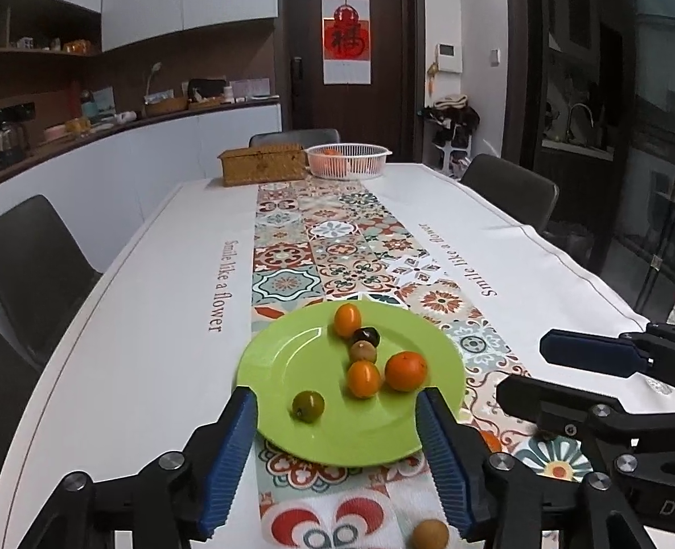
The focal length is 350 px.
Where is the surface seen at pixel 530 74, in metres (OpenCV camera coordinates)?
(1.099, -1.176, 1.553)

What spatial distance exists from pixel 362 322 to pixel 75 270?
38.99 inches

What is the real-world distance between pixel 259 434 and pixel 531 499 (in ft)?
0.867

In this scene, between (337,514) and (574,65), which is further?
(574,65)

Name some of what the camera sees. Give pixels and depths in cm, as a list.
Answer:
- white basket (348, 160): 97.7 cm
- wicker box (262, 164): 99.9 cm
- green plate (284, 374): 33.6 cm
- brown fruit (430, 537): 17.6 cm

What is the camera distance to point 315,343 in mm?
378

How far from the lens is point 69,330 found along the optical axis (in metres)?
0.404

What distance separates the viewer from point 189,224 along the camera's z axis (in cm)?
74.4

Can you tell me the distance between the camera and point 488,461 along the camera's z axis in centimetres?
7.5

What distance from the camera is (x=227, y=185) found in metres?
1.014

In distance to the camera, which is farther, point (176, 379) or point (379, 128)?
point (379, 128)

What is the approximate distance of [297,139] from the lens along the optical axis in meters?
1.277

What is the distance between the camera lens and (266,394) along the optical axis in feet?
0.989

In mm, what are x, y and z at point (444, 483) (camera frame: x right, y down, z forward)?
(31, 58, 83)

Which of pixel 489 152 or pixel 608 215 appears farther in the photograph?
pixel 489 152

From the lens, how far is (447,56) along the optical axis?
6.593 feet

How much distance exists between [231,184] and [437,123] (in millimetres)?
1645

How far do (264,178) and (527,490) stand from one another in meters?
1.048
